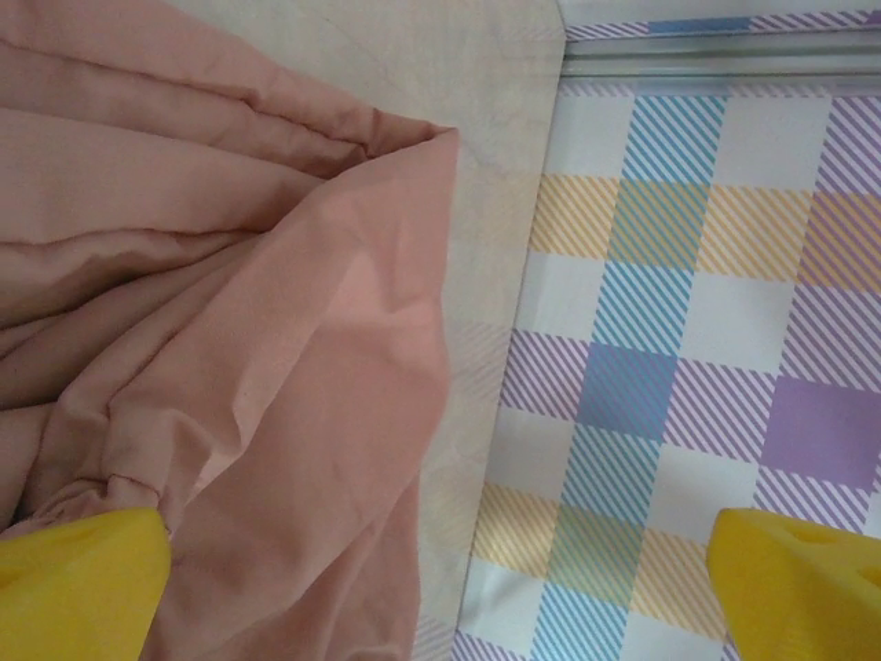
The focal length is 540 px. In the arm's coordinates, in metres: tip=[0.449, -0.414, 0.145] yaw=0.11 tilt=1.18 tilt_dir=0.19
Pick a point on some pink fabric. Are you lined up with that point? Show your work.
Pink fabric: at (248, 344)
Going straight down, the gripper lands at: (54, 425)
Offset right in the image ≈ 0.039 m
Offset up in the image ≈ 0.010 m
Image right, in the arm's axes = (cos(yaw), sin(yaw)) = (cos(0.11), sin(0.11)) = (0.994, 0.110)
Image up, in the arm's axes = (-sin(yaw), cos(yaw)) = (-0.110, 0.994)
Move = offset right × image right + offset up × image up = 0.039 × (0.994, 0.110) + 0.010 × (-0.110, 0.994) = (0.038, 0.014) m
Goal = tip + move = (0.449, -0.414) + (0.038, 0.014) = (0.487, -0.400) m
Distance to move = √(0.038² + 0.014²) = 0.040 m
Lined up (within 0.02 m)? 0.040 ≥ 0.02, so no
